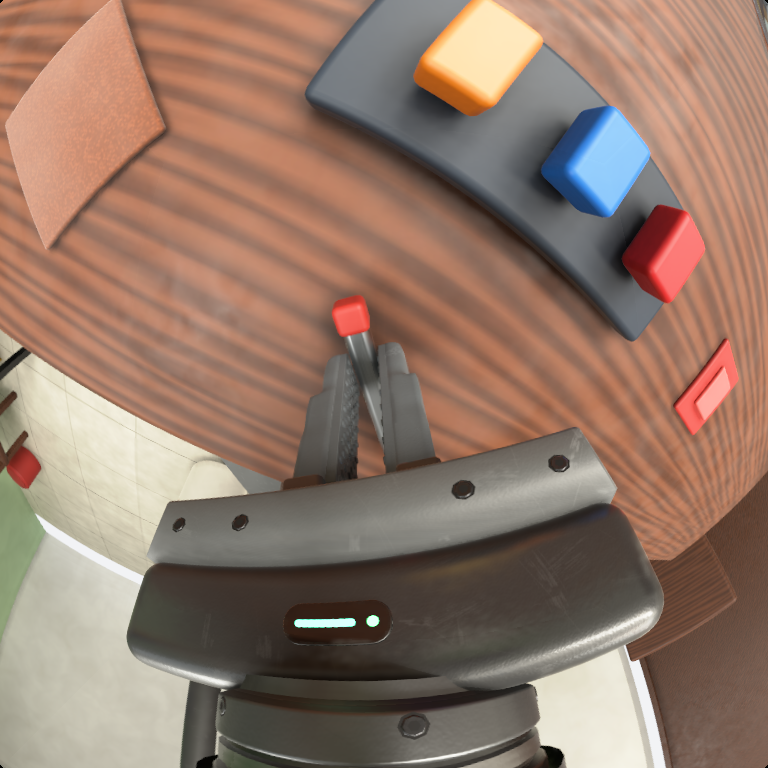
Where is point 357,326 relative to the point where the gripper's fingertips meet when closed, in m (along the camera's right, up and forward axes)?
(-0.003, 0.015, -0.022)

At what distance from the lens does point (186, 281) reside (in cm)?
13.5

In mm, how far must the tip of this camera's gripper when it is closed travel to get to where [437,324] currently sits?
40

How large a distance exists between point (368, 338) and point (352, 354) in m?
0.010

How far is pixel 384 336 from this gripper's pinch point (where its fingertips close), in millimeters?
18

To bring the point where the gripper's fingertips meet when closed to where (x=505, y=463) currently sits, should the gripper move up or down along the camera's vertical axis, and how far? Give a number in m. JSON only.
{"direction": "down", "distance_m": 0.025}

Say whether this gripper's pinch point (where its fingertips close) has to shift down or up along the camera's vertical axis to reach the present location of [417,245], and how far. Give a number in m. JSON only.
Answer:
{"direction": "up", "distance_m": 0.053}

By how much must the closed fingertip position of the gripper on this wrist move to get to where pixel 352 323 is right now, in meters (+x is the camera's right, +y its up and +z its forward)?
(-0.005, 0.016, -0.023)

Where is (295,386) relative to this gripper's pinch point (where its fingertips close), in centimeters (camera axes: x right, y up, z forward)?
(-4.1, -1.0, 1.9)

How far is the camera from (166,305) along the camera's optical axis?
0.463ft

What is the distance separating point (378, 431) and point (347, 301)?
70 millimetres

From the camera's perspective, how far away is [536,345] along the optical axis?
0.541 ft

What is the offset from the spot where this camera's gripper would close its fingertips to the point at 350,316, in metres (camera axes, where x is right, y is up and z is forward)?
(-0.006, 0.019, -0.025)

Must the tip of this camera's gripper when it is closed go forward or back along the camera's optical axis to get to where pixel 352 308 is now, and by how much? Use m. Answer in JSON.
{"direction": "back", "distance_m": 0.026}

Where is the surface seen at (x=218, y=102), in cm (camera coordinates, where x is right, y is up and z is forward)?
(-7.1, 12.0, 8.9)

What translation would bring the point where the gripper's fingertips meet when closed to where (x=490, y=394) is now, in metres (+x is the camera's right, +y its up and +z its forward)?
(0.069, -0.014, 0.028)

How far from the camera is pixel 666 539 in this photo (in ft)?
1.328

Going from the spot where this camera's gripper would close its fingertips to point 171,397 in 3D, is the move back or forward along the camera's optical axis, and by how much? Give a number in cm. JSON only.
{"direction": "forward", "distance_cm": 2.0}

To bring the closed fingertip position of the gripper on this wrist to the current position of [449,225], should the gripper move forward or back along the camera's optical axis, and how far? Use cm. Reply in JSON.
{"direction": "back", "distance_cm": 2.5}
